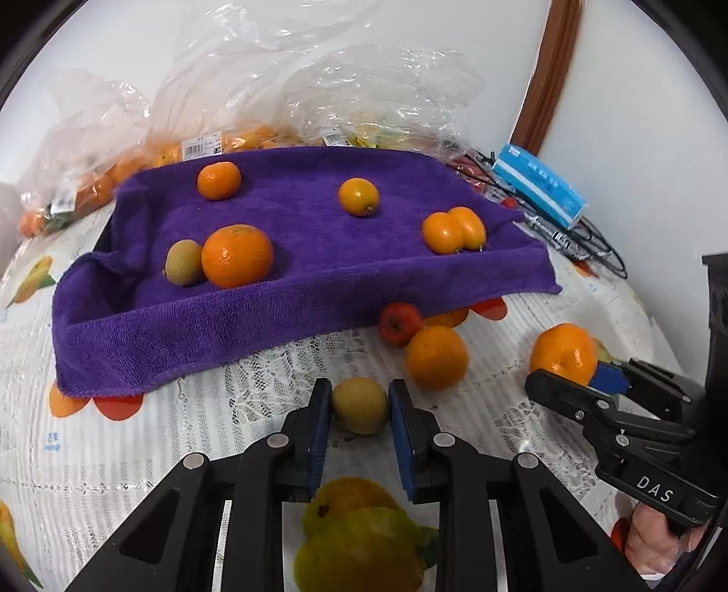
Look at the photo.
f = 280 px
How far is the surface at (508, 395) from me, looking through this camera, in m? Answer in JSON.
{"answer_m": 0.14}
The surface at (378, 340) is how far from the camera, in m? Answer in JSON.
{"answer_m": 0.15}
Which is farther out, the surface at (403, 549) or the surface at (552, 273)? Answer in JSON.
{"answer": "surface at (552, 273)"}
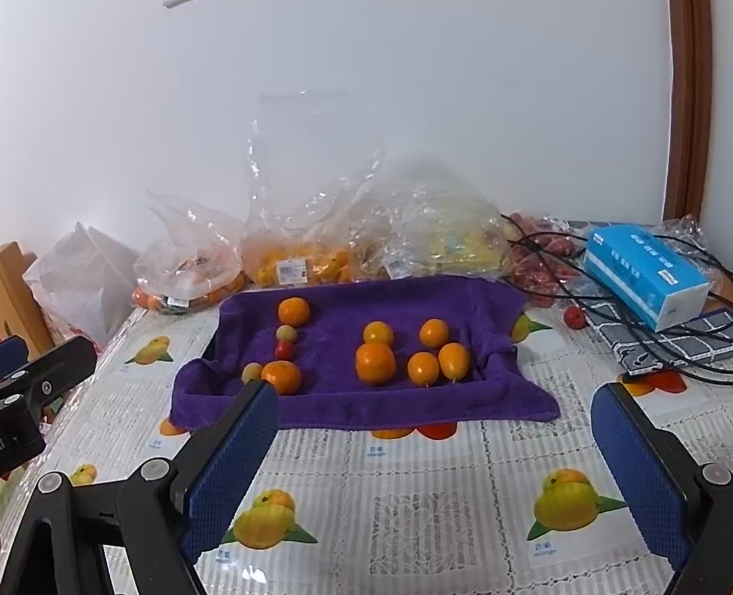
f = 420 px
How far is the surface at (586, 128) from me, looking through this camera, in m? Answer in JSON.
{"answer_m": 0.55}
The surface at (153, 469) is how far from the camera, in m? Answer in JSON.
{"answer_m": 0.08}
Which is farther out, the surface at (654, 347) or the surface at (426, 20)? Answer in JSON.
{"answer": "surface at (426, 20)"}
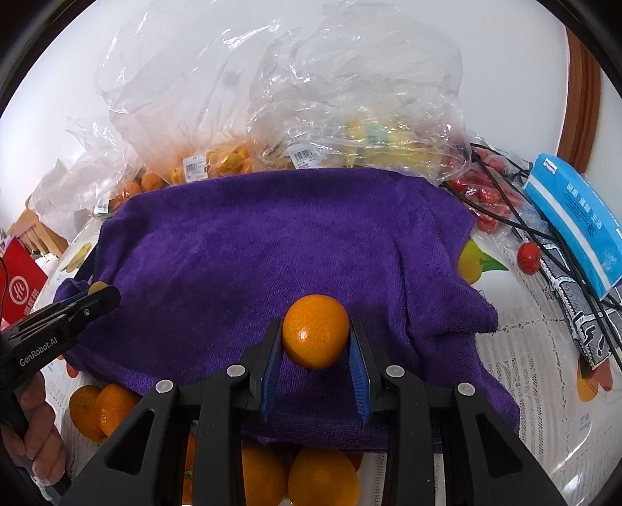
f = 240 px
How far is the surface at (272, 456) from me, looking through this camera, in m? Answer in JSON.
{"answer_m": 0.08}
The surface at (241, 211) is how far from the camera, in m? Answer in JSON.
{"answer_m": 0.23}
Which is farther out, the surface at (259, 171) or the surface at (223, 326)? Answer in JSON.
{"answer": "surface at (259, 171)"}
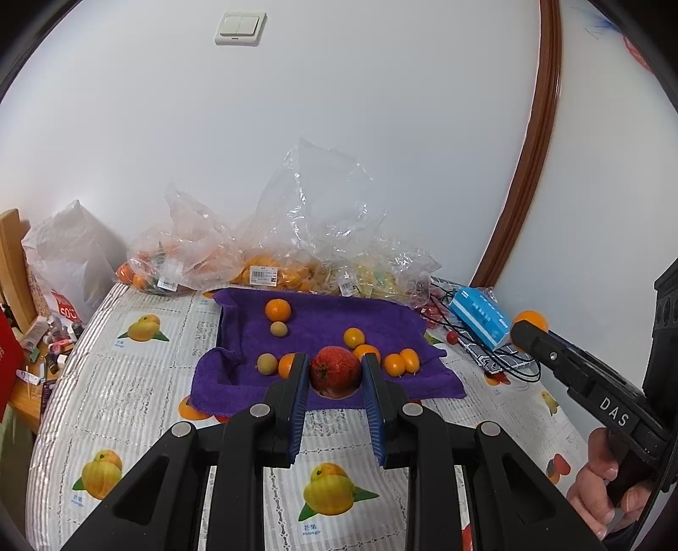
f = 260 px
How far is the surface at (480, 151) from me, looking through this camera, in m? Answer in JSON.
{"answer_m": 0.53}
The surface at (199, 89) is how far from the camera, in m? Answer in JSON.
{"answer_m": 0.34}
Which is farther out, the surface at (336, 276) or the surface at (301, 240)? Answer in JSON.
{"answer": "surface at (336, 276)"}
